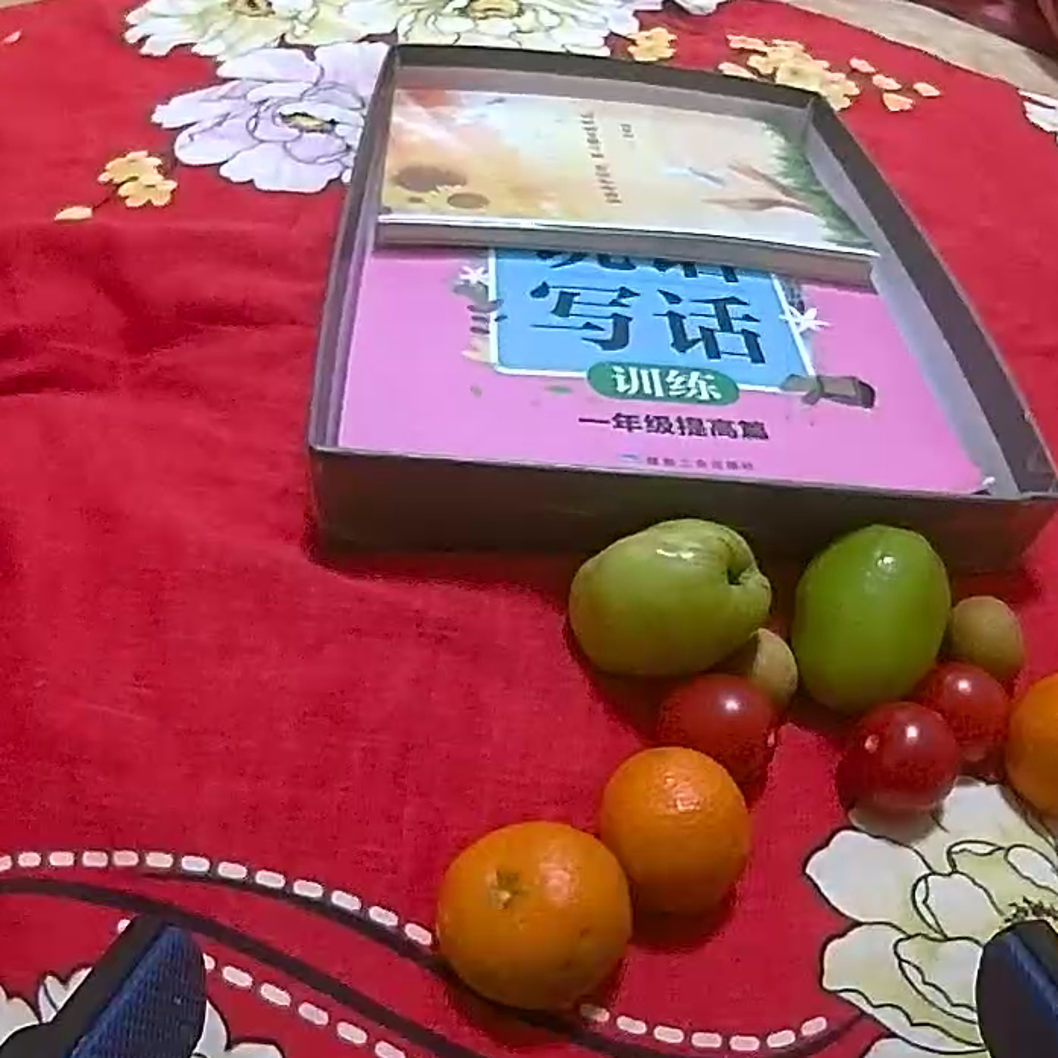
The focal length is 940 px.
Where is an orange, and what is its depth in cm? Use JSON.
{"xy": [530, 919], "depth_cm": 18.4}
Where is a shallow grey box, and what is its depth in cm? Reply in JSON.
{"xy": [378, 501], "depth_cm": 23.7}
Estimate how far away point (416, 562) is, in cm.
24.9
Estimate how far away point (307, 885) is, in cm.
19.9
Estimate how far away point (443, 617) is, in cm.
24.0
